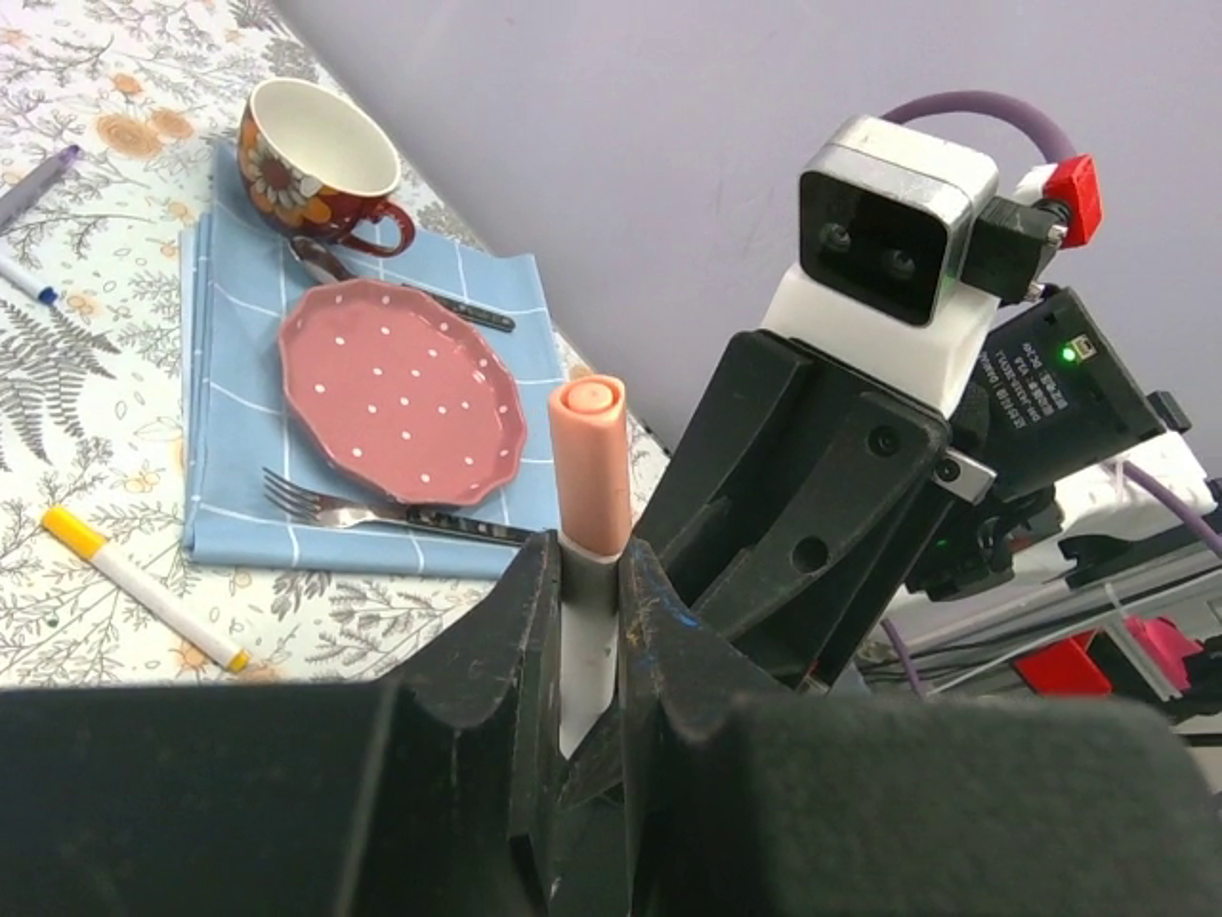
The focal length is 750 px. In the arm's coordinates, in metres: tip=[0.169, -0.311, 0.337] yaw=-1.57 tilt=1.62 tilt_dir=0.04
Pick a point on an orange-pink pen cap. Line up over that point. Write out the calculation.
Orange-pink pen cap: at (587, 409)
Spot straight below the gripper: (148, 878)
Gap right in the image ≈ -0.027 m, ignoring height (the point only appears right of the landing spot because of the viewpoint)
Gap up in the image ≈ -0.003 m
Image right, in the arm's axes = (cos(yaw), sin(yaw)) = (cos(-1.57), sin(-1.57)) = (0.001, -1.000)
Image up, in the arm's axes = (-sin(yaw), cos(yaw)) = (1.000, 0.001)
Move = gap right × image right + gap up × image up = -0.027 × (0.001, -1.000) + (-0.003) × (1.000, 0.001) = (-0.003, 0.027) m
Target = tip + move = (0.169, -0.311) + (-0.003, 0.027) = (0.166, -0.284) m
Length of the move = √((-0.003)² + 0.027²) = 0.027 m
Lined up before moving (within 0.02 m)? 0.027 ≥ 0.02, so no
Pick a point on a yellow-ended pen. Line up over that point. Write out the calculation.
Yellow-ended pen: at (62, 524)
Spot straight below the gripper: (148, 878)
Gap right in the image ≈ -0.101 m
Gap up in the image ≈ 0.141 m
Image right, in the arm's axes = (cos(yaw), sin(yaw)) = (cos(-1.57), sin(-1.57)) = (0.001, -1.000)
Image up, in the arm's axes = (-sin(yaw), cos(yaw)) = (1.000, 0.001)
Move = gap right × image right + gap up × image up = -0.101 × (0.001, -1.000) + 0.141 × (1.000, 0.001) = (0.141, 0.101) m
Target = tip + move = (0.169, -0.311) + (0.141, 0.101) = (0.310, -0.210) m
Length of the move = √(0.141² + 0.101²) = 0.173 m
Lined up before moving (within 0.02 m)? 0.173 ≥ 0.02, so no
